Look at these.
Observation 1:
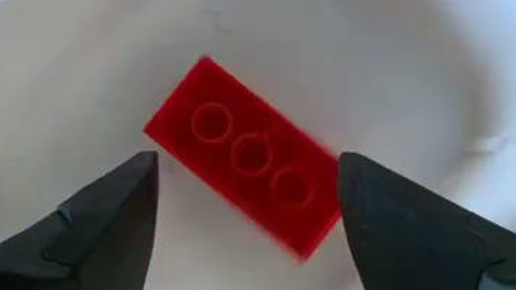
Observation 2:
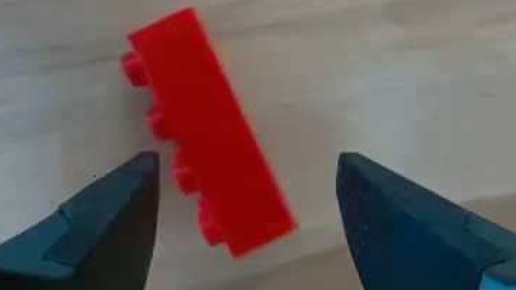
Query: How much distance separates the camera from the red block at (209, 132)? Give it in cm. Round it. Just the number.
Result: 13
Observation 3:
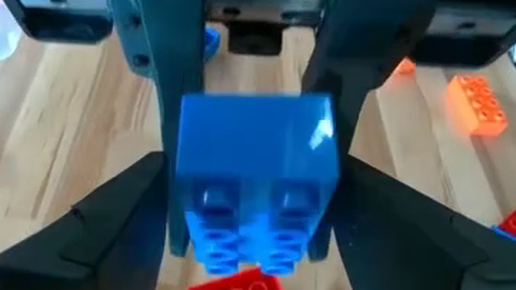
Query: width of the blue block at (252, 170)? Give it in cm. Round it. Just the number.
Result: 3
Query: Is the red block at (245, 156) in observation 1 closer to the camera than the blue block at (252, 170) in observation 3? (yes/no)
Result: no
